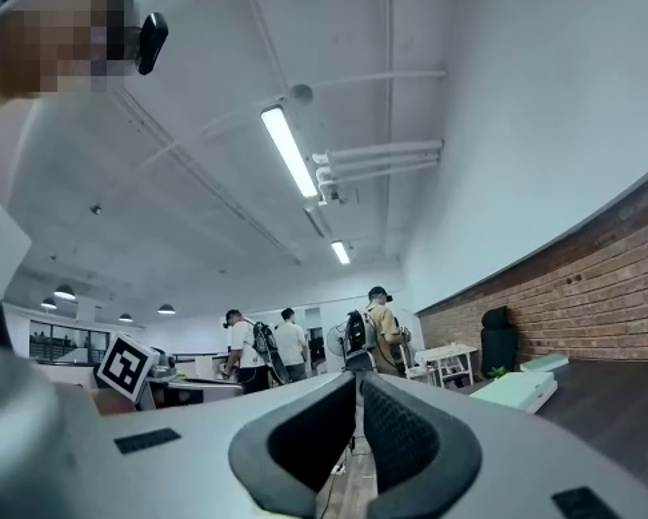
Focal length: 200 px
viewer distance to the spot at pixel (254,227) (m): 3.9
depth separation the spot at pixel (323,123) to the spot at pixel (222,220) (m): 1.7
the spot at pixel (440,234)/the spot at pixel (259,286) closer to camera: spot at pixel (440,234)
